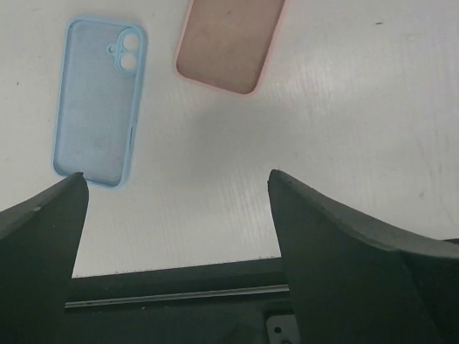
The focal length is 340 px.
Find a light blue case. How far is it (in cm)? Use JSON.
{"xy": [101, 84], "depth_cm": 31.2}
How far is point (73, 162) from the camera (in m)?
0.330
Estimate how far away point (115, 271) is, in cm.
33.9
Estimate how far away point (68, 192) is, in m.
0.124
